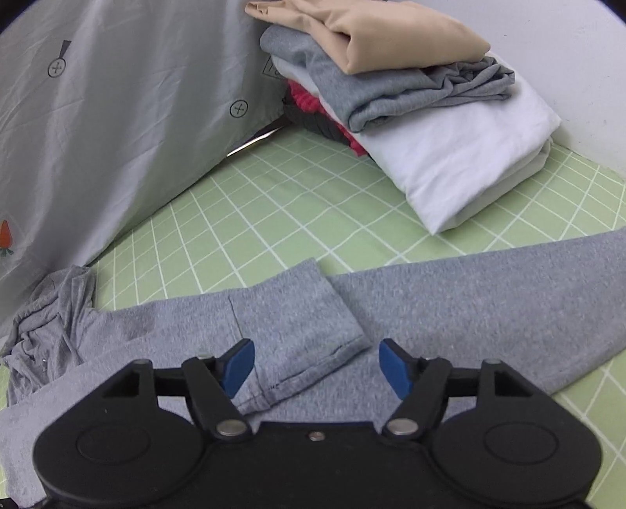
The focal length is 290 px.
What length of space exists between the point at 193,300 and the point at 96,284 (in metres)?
0.218

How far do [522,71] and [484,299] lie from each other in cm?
34.4

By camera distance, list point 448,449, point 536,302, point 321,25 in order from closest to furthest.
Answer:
point 448,449 → point 536,302 → point 321,25

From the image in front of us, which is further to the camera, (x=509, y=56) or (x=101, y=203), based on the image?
(x=101, y=203)

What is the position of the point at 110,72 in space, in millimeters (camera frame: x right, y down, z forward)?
(-267, -257, 233)

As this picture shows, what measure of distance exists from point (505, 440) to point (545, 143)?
354mm

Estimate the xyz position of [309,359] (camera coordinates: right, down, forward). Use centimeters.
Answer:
(-0.6, 5.7, 18.8)

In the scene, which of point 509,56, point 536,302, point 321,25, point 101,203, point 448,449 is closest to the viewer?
point 448,449

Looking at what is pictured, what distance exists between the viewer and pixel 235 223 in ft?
1.044

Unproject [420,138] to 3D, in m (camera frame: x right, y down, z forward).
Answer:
(0.085, -0.112, 0.215)

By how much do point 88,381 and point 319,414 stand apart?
0.229 meters

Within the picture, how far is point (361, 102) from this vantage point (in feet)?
0.665

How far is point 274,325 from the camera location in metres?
0.216

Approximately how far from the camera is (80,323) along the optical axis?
0.831 feet

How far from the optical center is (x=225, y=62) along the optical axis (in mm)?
309

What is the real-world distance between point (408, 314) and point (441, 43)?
24.1 centimetres

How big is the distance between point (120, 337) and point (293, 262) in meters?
0.184

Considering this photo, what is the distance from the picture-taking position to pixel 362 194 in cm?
29.4

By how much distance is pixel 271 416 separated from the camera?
17.1cm

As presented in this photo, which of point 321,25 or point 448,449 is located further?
point 321,25

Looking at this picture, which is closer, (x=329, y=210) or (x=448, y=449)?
(x=448, y=449)

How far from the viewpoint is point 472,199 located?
0.664 feet

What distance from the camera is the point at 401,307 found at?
200 millimetres
